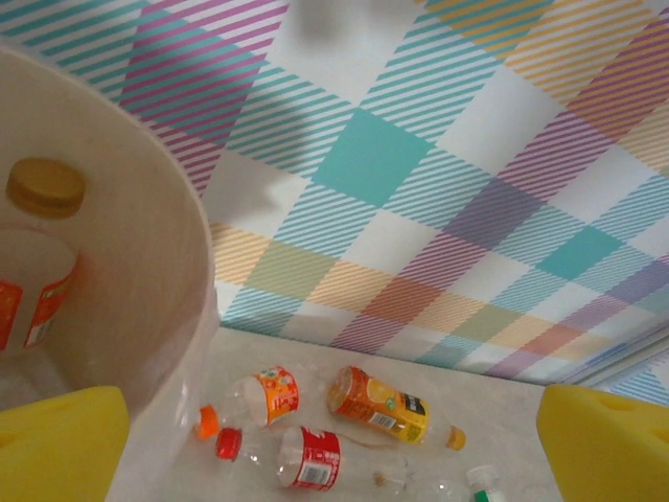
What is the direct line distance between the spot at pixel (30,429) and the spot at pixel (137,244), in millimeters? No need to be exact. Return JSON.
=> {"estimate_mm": 223}
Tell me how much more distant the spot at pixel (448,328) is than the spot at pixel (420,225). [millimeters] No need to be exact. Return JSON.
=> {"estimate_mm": 181}
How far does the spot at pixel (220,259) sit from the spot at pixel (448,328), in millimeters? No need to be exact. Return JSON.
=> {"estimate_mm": 382}
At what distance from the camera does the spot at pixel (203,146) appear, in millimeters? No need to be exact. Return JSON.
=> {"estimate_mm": 359}
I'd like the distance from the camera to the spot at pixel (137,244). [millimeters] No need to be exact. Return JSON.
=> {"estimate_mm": 276}
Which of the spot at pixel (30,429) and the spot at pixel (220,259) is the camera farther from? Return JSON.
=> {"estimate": "spot at pixel (220,259)"}
